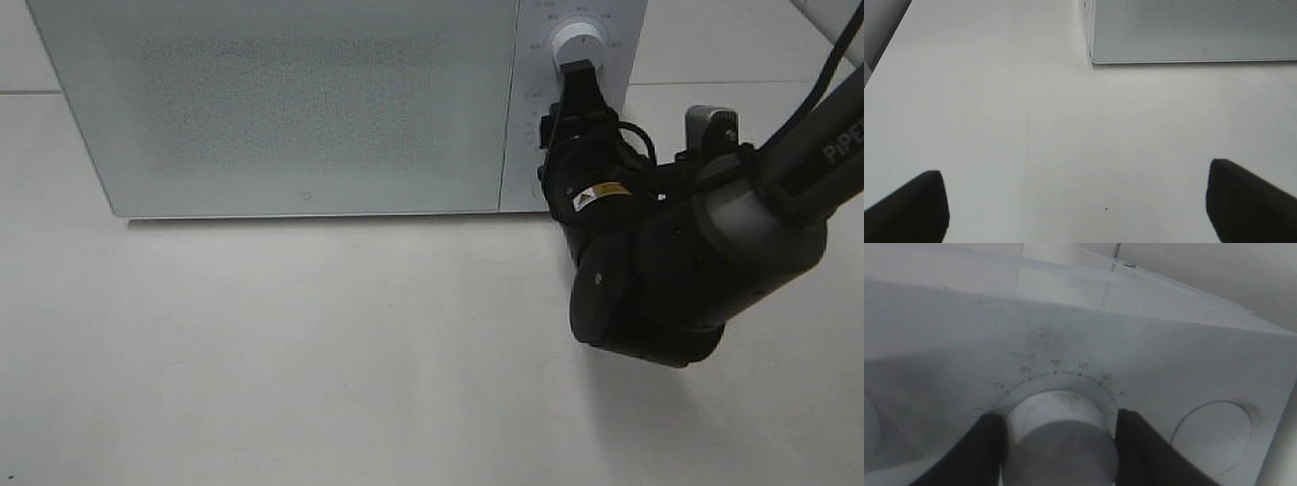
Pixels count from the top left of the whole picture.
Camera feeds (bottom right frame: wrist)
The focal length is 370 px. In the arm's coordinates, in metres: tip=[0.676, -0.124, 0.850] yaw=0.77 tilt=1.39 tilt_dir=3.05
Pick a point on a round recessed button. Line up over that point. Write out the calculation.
Round recessed button: at (1214, 437)
Going straight down, the gripper lands at: (1057, 439)
Offset right in the image ≈ -0.004 m
Offset up in the image ≈ 0.006 m
Image right, in the arm's axes = (cos(yaw), sin(yaw)) = (cos(0.77), sin(0.77)) = (0.718, 0.696)
Image up, in the arm's axes = (-sin(yaw), cos(yaw)) = (-0.696, 0.718)
Move = offset right × image right + offset up × image up = -0.004 × (0.718, 0.696) + 0.006 × (-0.696, 0.718) = (-0.007, 0.002) m
Goal = tip + move = (0.676, -0.124) + (-0.007, 0.002) = (0.669, -0.122) m
Distance to move = √((-0.007)² + 0.002²) = 0.007 m
Already lined up (within 0.02 m)? 0.007 < 0.02, so yes
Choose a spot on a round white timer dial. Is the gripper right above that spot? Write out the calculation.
Round white timer dial: at (1058, 450)
Going straight down, the gripper lands at: (1057, 439)
Offset right in the image ≈ 0.009 m
Offset up in the image ≈ -0.005 m
Image right, in the arm's axes = (cos(yaw), sin(yaw)) = (cos(0.77), sin(0.77)) = (0.718, 0.696)
Image up, in the arm's axes = (-sin(yaw), cos(yaw)) = (-0.696, 0.718)
Move = offset right × image right + offset up × image up = 0.009 × (0.718, 0.696) + (-0.005) × (-0.696, 0.718) = (0.010, 0.003) m
Goal = tip + move = (0.676, -0.124) + (0.010, 0.003) = (0.686, -0.121) m
Distance to move = √(0.010² + 0.003²) = 0.010 m
Lined up (within 0.02 m)? 0.010 < 0.02, so yes
